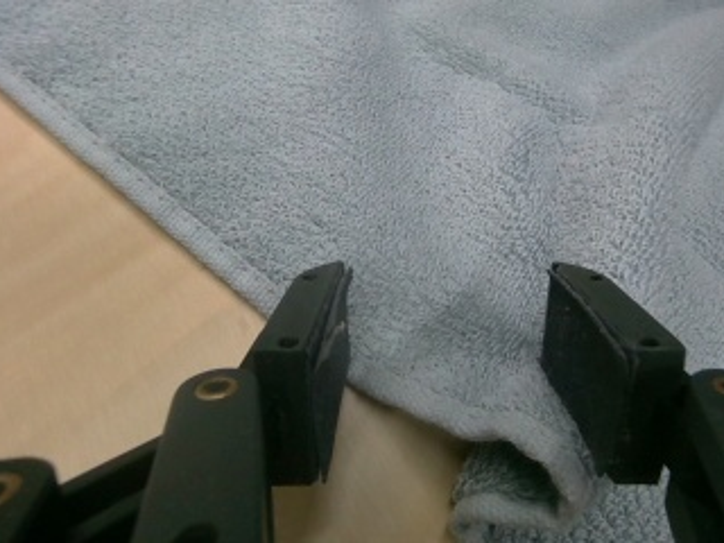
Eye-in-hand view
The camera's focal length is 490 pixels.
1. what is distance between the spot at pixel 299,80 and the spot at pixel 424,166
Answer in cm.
5.3
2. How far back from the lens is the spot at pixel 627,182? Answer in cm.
13.7
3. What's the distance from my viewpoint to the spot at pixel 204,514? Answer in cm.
5.1
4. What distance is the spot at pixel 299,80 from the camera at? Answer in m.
0.164
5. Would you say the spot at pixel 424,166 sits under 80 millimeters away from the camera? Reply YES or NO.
NO
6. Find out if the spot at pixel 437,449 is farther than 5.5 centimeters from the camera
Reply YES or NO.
YES
